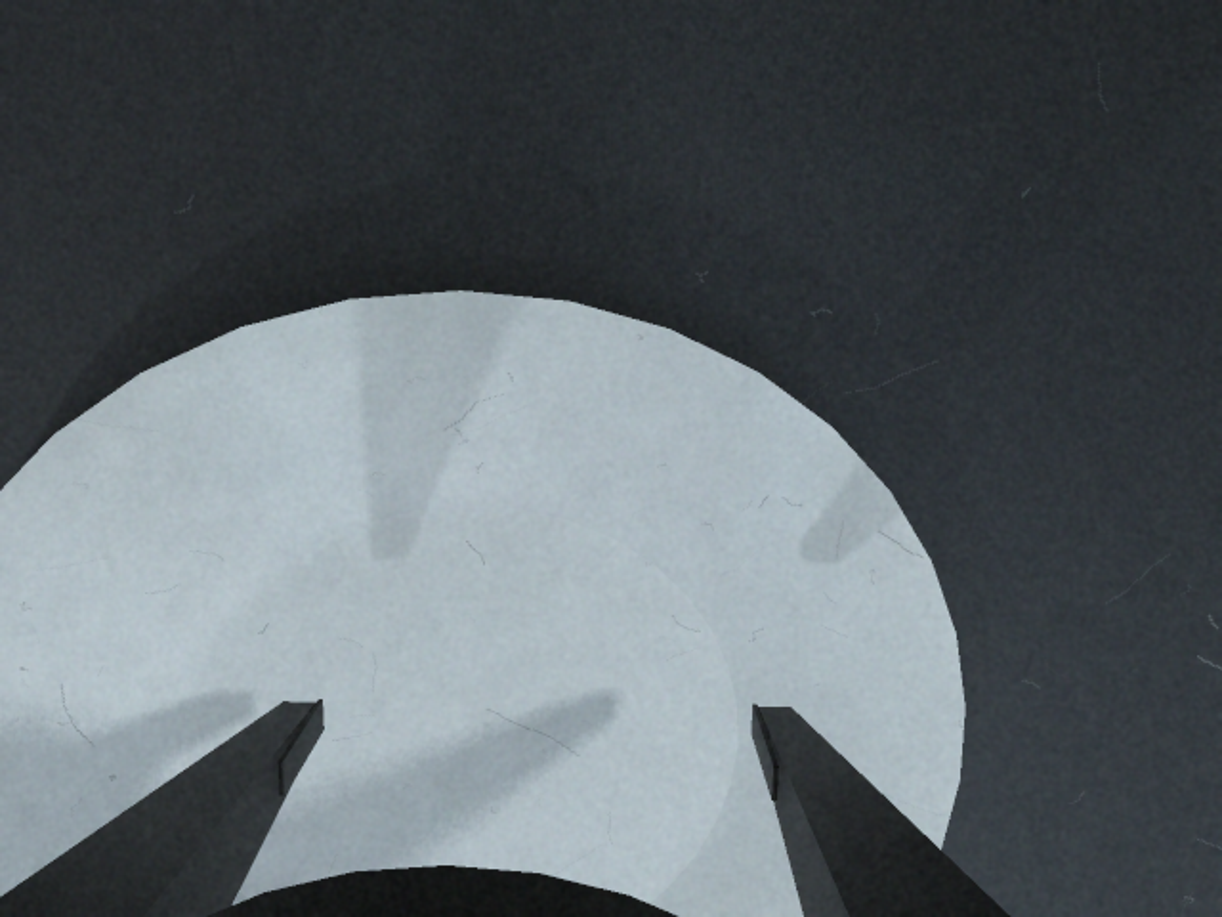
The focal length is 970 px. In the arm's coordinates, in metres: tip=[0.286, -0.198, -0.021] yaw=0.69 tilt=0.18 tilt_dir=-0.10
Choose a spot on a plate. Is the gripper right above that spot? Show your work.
Plate: pixel (468, 600)
Going straight down, the gripper lands at: (529, 633)
Error right in the picture ≈ -0.011 m
Error up in the picture ≈ 0.008 m
Picture right, in the arm's axes = (cos(yaw), sin(yaw)) = (cos(0.69), sin(0.69)) = (0.771, 0.637)
Picture up, in the arm's axes = (-sin(yaw), cos(yaw)) = (-0.637, 0.771)
Move = error right × picture right + error up × picture up = -0.011 × (0.771, 0.637) + 0.008 × (-0.637, 0.771) = (-0.014, -0.001) m
Target = tip + move = (0.286, -0.198) + (-0.014, -0.001) = (0.272, -0.199) m
Length of the move = √((-0.014)² + (-0.001)²) = 0.014 m
Lined up (within 0.02 m)? 0.014 < 0.02, so yes
